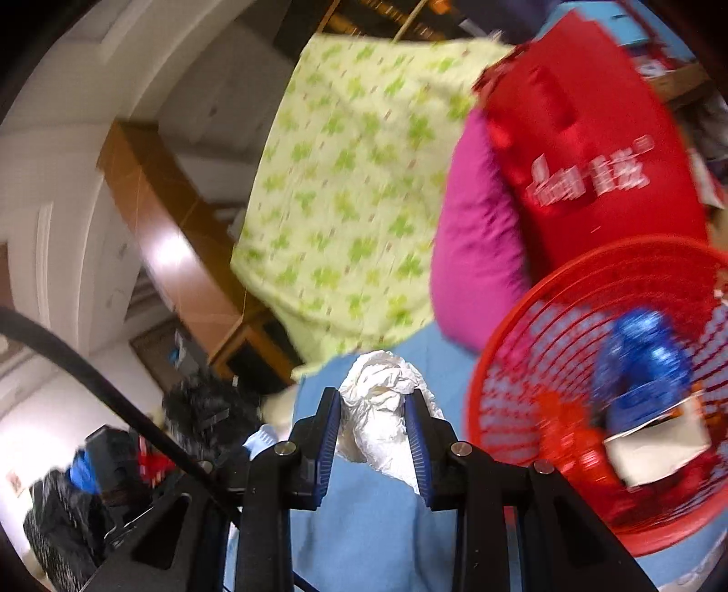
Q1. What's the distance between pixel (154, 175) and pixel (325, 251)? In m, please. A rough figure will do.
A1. 1.21

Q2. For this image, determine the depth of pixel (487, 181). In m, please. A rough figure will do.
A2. 0.33

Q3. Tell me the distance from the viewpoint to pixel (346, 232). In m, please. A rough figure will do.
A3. 1.14

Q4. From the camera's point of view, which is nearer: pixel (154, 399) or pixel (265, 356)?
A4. pixel (265, 356)

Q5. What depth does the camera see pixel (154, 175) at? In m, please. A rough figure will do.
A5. 1.12

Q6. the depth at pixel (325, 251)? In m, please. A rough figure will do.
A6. 1.18

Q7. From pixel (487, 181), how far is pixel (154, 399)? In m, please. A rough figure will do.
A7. 5.00

